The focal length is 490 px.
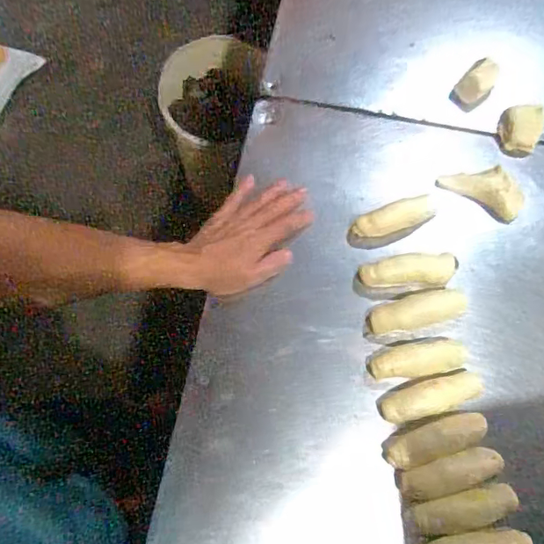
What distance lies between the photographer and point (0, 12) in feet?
6.560

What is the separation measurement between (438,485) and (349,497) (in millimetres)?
88

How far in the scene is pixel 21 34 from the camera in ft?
6.581

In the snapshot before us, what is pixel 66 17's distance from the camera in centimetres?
199.6

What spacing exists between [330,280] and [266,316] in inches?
3.28

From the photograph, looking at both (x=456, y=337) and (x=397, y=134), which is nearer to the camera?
(x=456, y=337)

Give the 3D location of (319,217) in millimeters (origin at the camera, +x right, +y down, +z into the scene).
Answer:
(55, -60, 580)

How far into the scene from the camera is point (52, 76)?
1.727 m

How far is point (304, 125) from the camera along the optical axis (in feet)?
2.085

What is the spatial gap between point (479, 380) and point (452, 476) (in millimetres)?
106

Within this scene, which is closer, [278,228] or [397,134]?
[278,228]

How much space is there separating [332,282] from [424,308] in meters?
0.104

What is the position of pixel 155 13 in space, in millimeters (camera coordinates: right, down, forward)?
(-457, -1004, 2041)

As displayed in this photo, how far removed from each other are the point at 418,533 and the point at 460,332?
0.210 meters

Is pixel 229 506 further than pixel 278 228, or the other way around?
pixel 278 228

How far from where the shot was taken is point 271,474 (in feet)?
1.605

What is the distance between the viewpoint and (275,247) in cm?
55.6

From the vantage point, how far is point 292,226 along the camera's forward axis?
56.8 cm

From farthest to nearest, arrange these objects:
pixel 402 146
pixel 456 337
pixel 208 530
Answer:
pixel 402 146 > pixel 456 337 > pixel 208 530

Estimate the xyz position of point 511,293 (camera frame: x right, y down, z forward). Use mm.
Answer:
(273, 28, 562)

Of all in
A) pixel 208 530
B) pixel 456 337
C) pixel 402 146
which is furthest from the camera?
pixel 402 146

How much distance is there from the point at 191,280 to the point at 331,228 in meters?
0.174

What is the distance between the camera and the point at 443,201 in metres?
0.591
